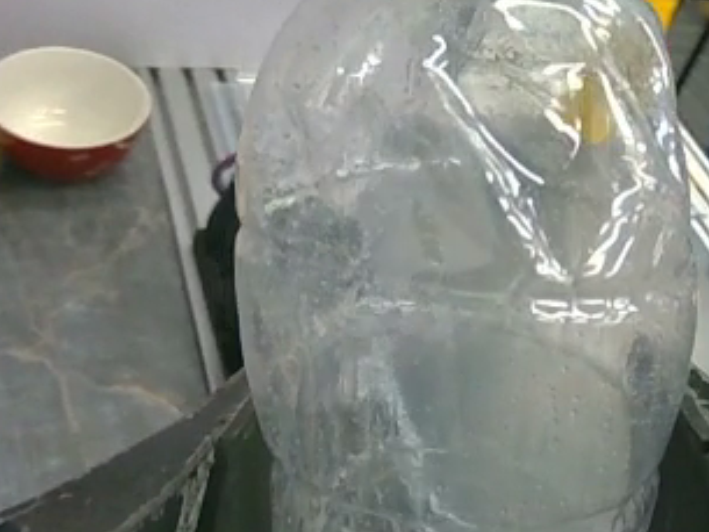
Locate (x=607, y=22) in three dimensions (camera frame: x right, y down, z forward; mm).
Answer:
(26, -25, 89)

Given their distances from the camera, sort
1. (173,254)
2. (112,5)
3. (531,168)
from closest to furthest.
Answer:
(531,168) → (173,254) → (112,5)

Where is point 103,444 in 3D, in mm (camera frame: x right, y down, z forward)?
(-28, 20, 107)

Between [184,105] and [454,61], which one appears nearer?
[454,61]

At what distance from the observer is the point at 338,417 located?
0.094m

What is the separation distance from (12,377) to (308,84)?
0.564 metres

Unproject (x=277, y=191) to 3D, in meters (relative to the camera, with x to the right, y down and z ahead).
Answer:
(-0.008, -0.008, 0.094)

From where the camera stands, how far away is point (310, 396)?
0.312 ft

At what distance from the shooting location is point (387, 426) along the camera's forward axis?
0.302 feet

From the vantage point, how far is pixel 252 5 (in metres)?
0.831

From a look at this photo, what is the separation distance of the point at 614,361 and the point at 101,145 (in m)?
0.635

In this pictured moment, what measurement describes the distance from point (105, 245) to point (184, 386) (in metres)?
0.588

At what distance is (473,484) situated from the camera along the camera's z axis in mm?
91

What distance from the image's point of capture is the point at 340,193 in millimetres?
90

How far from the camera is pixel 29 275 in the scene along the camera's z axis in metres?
0.667

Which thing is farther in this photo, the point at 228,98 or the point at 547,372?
the point at 228,98

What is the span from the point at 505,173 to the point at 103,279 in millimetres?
623

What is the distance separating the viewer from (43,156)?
0.689m

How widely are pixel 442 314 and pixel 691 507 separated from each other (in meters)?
0.040

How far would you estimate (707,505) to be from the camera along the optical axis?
0.314 feet

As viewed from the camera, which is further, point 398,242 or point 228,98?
point 228,98

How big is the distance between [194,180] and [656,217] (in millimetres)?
697

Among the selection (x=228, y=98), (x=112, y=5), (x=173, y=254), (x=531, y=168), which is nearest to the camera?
(x=531, y=168)
